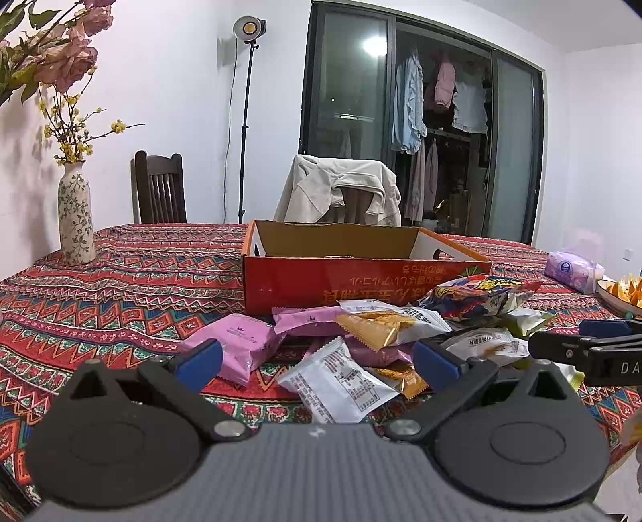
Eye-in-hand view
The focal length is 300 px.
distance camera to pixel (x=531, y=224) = 2361 mm
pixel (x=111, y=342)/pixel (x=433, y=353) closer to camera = pixel (x=433, y=353)
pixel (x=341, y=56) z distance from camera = 1862 mm
